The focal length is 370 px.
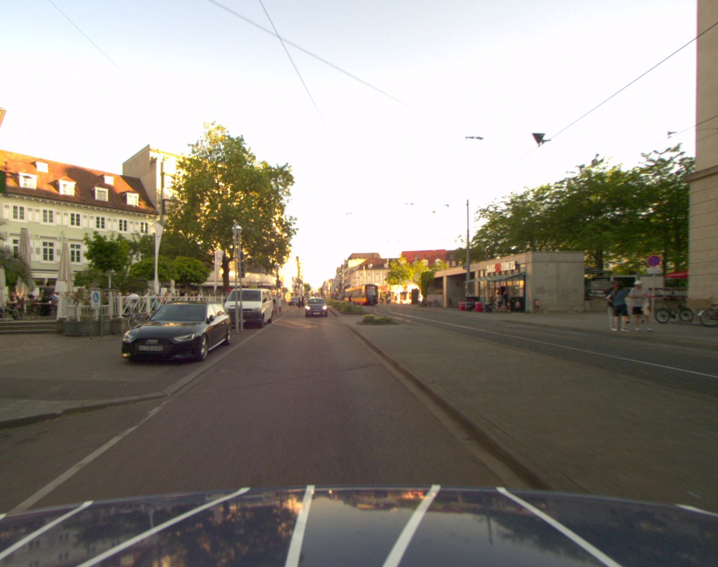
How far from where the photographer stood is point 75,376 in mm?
6894

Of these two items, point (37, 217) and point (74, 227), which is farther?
point (74, 227)

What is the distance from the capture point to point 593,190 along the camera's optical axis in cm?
3380

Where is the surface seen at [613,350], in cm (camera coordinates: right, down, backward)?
(690, 189, -1124)

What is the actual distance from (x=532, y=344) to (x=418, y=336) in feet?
11.2

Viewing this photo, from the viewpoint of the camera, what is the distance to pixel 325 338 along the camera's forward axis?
45.2 feet

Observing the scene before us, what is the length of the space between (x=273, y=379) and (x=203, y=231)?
24.3m

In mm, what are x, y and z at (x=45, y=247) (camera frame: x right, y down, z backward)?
(-31688, -3674, -33521)

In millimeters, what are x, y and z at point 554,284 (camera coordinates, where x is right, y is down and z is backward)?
(14387, 172, -30256)

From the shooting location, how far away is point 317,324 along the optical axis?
21.2m

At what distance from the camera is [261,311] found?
667 inches

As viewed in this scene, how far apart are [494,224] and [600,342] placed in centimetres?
3725

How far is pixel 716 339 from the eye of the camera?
13.5 meters

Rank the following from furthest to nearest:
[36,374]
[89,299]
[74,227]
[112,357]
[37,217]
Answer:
[74,227] → [37,217] → [89,299] → [112,357] → [36,374]

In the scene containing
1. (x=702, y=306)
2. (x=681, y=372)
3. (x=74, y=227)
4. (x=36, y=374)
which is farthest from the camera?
(x=74, y=227)

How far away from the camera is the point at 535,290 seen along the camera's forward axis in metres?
30.0

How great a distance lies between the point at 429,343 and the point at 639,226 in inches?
1375

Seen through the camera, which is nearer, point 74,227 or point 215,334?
point 215,334

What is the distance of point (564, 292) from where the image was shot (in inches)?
1195

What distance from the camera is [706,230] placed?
62.3ft

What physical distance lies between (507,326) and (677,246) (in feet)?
83.2

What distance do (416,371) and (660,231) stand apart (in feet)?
124

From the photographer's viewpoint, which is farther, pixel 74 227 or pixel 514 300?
pixel 74 227
